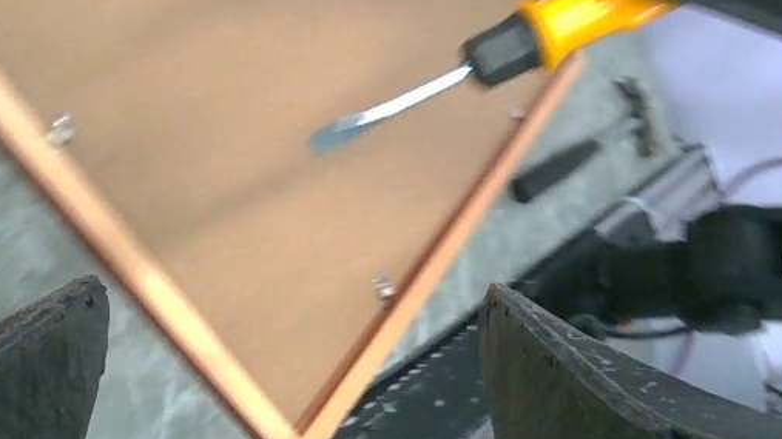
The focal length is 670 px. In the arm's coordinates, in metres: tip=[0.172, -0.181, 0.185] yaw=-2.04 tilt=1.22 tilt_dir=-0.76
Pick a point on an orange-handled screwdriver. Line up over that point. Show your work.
Orange-handled screwdriver: pixel (602, 8)
Spot straight below the gripper: (46, 326)
Error right in the image ≈ 0.047 m
Error up in the image ≈ 0.065 m
Image right, in the arm's axes = (cos(yaw), sin(yaw)) = (cos(-2.04), sin(-2.04)) = (-0.452, -0.892)
Image up, in the arm's axes = (-sin(yaw), cos(yaw)) = (0.892, -0.452)
Move = error right * image right + error up * image up = 0.047 * (-0.452, -0.892) + 0.065 * (0.892, -0.452) = (0.037, -0.071) m
New position = tip + move = (0.172, -0.181) + (0.037, -0.071) = (0.209, -0.252) m
Distance to move = sqrt(0.037^2 + (-0.071)^2) = 0.080 m
Lined up before the move (within 0.02 m)? 0.080 >= 0.02, so no
